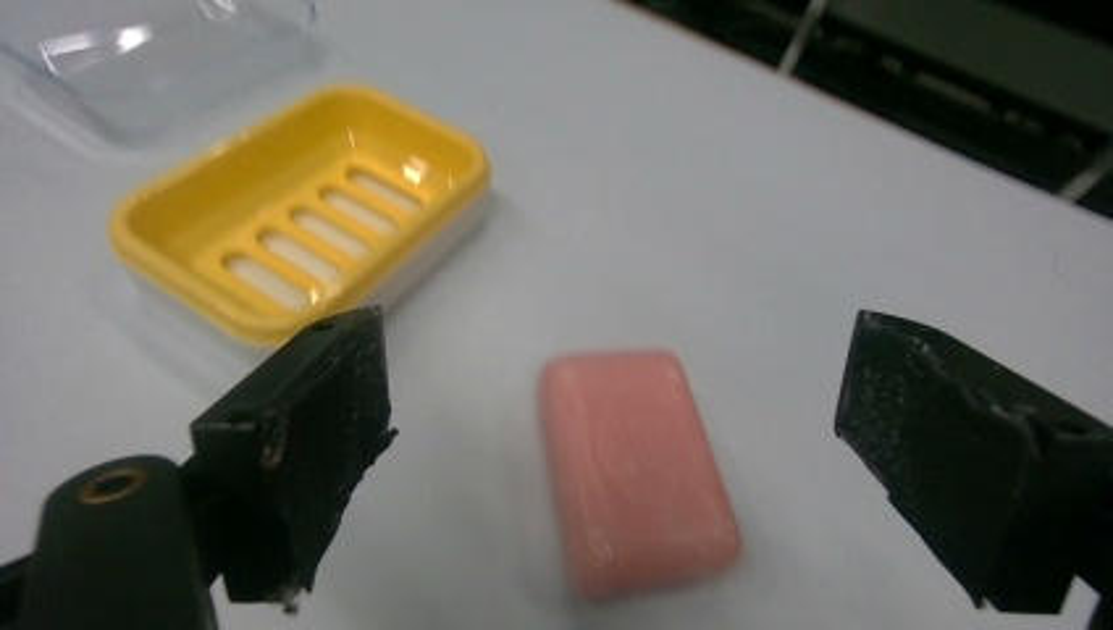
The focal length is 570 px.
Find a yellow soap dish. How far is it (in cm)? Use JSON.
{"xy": [295, 227], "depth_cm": 24.1}
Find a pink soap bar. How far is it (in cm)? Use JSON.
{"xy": [644, 505], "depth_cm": 17.3}
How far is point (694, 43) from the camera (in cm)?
42.3
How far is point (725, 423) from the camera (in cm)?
23.0
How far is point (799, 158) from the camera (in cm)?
35.3
